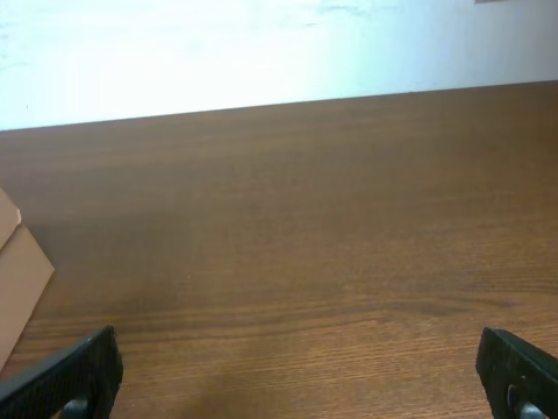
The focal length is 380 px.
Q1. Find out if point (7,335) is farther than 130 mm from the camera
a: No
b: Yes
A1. b: Yes

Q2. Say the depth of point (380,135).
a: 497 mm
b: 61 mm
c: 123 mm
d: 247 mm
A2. a: 497 mm

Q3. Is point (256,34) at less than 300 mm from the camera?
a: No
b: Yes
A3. a: No

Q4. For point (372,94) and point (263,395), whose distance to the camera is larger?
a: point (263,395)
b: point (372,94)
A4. b: point (372,94)

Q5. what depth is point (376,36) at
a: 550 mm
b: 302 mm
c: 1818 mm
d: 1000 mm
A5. a: 550 mm

